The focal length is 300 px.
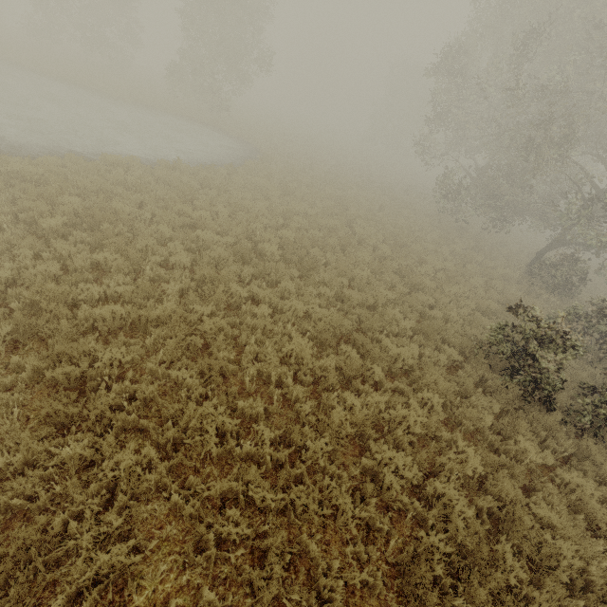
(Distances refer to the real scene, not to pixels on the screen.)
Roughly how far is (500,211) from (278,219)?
1594 centimetres

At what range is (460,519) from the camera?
15.3 feet

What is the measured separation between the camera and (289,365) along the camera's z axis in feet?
21.4

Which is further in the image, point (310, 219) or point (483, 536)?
point (310, 219)

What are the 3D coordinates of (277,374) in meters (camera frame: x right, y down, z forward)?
(-0.51, 1.40, 5.99)

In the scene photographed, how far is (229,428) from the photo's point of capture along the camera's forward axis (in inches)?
190

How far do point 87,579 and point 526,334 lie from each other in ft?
29.9

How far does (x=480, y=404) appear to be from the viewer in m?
7.30

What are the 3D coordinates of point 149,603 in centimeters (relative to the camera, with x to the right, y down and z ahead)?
(-170, 332, 335)

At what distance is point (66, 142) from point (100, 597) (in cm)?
1673

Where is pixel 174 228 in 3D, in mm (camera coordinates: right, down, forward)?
(-4119, -2416, 9727)

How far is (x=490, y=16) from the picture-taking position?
18500 mm

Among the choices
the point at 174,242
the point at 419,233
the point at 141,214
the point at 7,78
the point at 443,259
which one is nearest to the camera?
the point at 174,242

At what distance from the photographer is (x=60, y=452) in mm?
3990

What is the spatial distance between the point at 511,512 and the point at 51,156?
16208 mm

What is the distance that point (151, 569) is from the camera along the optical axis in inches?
131

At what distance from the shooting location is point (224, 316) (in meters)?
7.48

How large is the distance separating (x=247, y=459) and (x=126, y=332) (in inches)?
140

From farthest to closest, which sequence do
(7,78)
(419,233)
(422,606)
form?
(7,78) > (419,233) > (422,606)

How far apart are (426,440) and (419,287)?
6.58 meters

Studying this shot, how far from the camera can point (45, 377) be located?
14.7ft

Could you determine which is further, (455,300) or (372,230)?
(372,230)

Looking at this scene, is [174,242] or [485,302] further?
[485,302]
